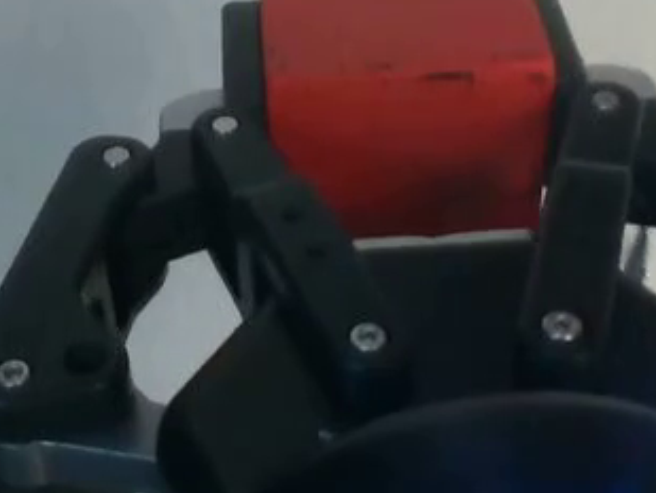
1. How do the point at [115, 71] and the point at [183, 300] compare, which is closer to the camera?
A) the point at [183, 300]
B) the point at [115, 71]
B) the point at [115, 71]
2. quick check: the point at [166, 394] or the point at [85, 73] closer to cam?
A) the point at [85, 73]
B) the point at [166, 394]
A) the point at [85, 73]
3. What is the depth value of the point at [175, 355]?
A) 90 cm
B) 149 cm
C) 247 cm
D) 54 cm
D) 54 cm
